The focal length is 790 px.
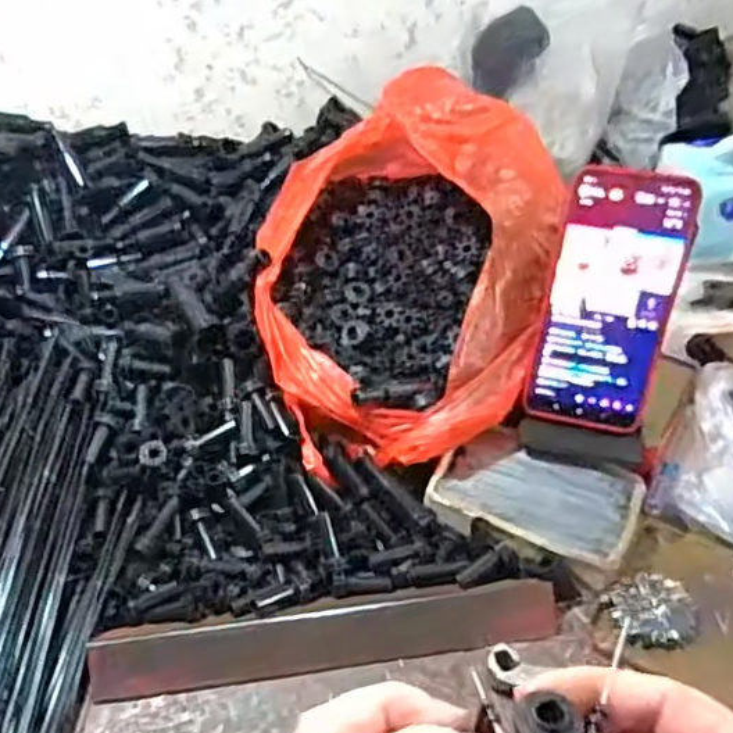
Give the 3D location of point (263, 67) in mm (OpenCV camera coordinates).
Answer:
(-103, -290, 790)

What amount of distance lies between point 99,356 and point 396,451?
0.776 feet

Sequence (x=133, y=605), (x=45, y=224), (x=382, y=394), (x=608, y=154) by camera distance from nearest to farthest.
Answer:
(x=133, y=605) → (x=382, y=394) → (x=45, y=224) → (x=608, y=154)

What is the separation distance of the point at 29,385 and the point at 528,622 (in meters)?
0.387

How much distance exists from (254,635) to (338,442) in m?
0.147

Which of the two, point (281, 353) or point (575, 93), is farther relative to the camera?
point (575, 93)

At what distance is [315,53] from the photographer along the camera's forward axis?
2.595 ft

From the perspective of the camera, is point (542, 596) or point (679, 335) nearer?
point (542, 596)

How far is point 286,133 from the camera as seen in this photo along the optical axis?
81.7 centimetres

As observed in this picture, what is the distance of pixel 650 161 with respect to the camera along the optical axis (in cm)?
77.8

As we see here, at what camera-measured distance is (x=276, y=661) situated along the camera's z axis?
477 millimetres

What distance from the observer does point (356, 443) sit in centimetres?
55.8

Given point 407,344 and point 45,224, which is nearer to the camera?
point 407,344

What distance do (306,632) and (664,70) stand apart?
0.585 metres

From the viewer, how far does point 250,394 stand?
0.559m

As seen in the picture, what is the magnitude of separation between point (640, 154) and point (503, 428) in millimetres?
358

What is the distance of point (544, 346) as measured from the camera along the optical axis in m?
0.552

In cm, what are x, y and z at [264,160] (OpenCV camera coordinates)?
(-10.3, -20.2, 79.1)

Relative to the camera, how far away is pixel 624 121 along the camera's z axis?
0.780 metres

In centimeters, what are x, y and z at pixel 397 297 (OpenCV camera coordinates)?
(2.2, -5.0, 60.0)

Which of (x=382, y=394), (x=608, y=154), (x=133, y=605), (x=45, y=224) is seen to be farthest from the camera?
(x=608, y=154)

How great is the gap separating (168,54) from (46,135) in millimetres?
139

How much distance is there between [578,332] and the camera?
0.548m
